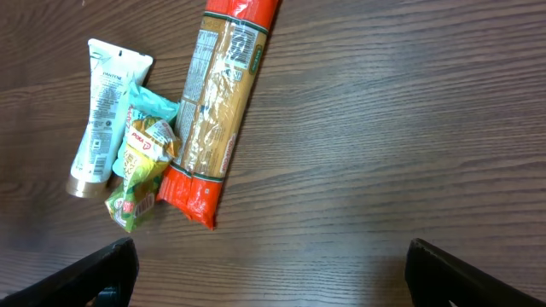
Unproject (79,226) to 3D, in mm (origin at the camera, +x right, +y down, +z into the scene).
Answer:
(-304, 118, 437)

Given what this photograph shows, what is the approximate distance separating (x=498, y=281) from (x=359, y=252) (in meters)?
0.255

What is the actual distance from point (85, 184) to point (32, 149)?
18.6 centimetres

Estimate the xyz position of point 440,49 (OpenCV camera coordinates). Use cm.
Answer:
(16.9, -10.1, 27.1)

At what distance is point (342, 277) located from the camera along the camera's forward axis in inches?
12.20

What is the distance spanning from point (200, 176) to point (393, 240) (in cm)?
22.4

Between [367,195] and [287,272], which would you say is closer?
[367,195]

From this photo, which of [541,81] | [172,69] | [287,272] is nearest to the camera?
[541,81]

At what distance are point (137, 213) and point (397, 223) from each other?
0.293 meters

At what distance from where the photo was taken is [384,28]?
28.7 cm

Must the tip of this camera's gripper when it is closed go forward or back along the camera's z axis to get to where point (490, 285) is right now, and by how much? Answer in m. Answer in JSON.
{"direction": "back", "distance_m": 0.032}

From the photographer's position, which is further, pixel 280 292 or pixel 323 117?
pixel 280 292

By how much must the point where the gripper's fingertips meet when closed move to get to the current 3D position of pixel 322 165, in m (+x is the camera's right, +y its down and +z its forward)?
(0.058, -0.020, 0.217)

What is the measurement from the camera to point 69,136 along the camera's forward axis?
0.436 m

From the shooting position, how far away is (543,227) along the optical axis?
25.0 cm

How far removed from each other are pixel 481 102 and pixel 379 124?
94 millimetres

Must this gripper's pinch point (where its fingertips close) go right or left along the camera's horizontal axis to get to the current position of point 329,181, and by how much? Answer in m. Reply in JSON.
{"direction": "right", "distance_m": 0.067}

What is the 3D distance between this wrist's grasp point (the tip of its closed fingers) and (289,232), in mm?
242

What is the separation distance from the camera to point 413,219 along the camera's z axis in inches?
11.19

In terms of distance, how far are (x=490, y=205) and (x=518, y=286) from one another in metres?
0.078

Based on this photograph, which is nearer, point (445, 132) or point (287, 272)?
point (445, 132)

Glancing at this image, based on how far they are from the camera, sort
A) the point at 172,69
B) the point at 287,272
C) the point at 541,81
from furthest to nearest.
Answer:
the point at 172,69, the point at 287,272, the point at 541,81

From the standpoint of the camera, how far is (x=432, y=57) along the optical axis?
0.274m

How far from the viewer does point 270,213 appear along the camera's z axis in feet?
1.098

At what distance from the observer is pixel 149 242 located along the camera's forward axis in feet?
1.293

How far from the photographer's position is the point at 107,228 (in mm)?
419

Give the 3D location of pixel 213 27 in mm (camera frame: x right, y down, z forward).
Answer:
(-63, -139, 307)
